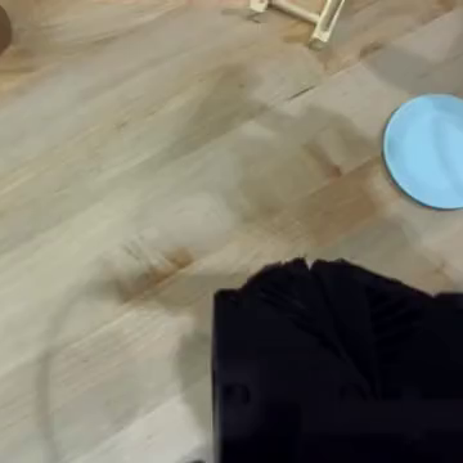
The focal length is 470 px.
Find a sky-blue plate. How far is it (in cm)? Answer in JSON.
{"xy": [444, 149], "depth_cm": 45.0}
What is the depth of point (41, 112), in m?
0.441
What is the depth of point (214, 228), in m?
0.430
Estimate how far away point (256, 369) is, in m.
0.134
